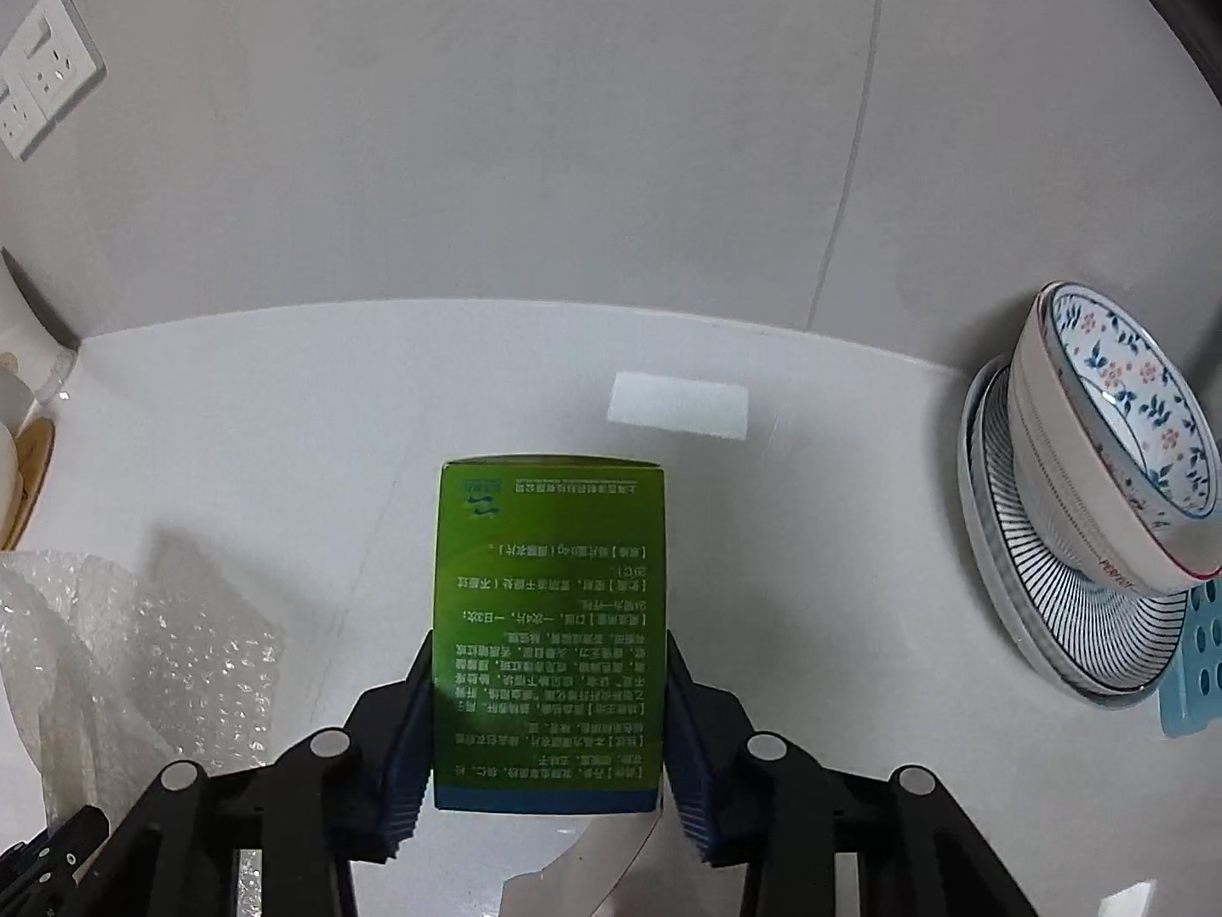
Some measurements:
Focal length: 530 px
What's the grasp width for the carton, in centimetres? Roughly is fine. 4 cm or so.
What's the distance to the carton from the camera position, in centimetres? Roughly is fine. I'd estimate 10 cm.
